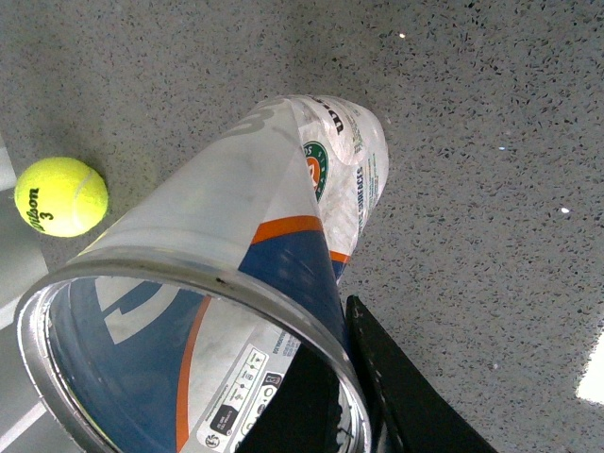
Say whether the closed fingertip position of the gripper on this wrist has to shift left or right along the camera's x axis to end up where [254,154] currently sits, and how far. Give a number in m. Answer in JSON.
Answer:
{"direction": "left", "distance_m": 0.021}

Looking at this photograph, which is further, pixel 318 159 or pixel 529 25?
pixel 529 25

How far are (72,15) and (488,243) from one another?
1.174ft

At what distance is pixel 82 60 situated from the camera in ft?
1.01

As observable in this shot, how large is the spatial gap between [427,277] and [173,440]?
0.21 meters

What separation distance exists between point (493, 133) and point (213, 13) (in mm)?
199

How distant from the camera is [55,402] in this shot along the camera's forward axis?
0.284 feet

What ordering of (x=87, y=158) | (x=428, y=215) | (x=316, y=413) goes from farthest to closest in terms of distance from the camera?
1. (x=87, y=158)
2. (x=428, y=215)
3. (x=316, y=413)

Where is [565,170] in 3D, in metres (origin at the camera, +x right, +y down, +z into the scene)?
(0.153, -0.036, 0.217)

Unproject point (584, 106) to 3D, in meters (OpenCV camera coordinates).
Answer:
(0.153, -0.068, 0.202)

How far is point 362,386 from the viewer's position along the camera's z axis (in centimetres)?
7.4

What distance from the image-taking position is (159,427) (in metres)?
0.10

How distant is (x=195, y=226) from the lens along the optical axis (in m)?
0.07

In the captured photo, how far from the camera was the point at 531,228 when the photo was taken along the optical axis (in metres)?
0.24

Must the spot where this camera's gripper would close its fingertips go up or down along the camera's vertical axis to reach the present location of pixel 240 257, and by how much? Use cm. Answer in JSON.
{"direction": "up", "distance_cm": 1.7}

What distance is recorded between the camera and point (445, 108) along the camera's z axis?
0.744ft

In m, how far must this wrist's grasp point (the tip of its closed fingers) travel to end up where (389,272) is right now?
0.19

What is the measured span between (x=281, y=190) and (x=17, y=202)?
0.32 m

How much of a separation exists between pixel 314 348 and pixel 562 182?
219 mm

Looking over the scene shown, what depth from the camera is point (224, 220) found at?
74mm

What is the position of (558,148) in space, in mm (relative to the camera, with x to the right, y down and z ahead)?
(147, -48, 214)

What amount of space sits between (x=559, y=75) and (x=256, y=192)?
0.20 m

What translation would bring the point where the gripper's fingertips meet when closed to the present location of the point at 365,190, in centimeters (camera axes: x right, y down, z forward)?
(2.3, -4.3, 8.9)

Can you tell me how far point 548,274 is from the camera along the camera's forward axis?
0.799ft

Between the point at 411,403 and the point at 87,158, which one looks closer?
the point at 411,403

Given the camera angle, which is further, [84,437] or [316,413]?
[84,437]

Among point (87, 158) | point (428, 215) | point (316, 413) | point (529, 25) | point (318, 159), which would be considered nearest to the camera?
point (316, 413)
